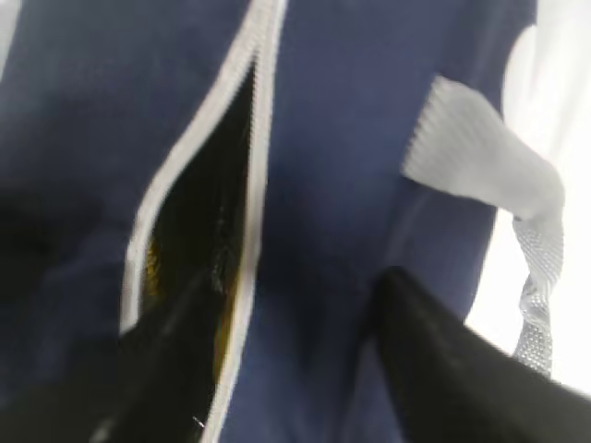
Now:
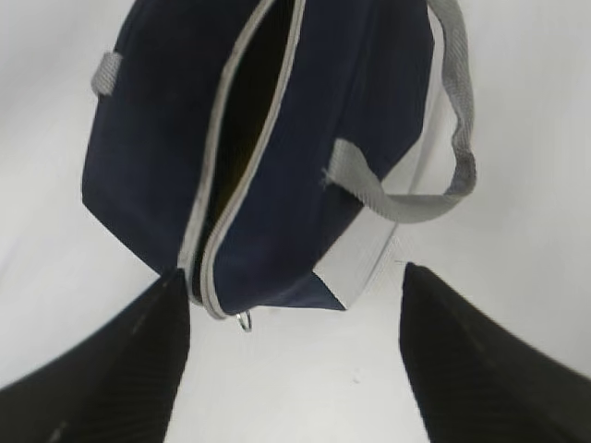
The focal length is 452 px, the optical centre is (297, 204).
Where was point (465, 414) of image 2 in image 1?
on the gripper
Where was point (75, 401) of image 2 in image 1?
on the gripper
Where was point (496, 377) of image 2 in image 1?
on the gripper
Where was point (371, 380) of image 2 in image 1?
out of view
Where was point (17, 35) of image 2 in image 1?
out of view
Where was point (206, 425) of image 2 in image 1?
out of view
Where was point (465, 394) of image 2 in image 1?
on the gripper
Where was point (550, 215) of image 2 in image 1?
out of view
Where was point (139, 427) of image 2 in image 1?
on the gripper
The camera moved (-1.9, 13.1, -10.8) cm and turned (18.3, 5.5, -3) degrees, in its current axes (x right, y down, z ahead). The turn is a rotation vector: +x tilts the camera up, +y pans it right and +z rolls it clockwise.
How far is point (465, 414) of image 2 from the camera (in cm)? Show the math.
In image 1: it moves with the camera, so can't triangulate
Estimated depth ~ 8.1 cm
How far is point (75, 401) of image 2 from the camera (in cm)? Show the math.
In image 1: it moves with the camera, so can't triangulate
Estimated depth ~ 6.5 cm
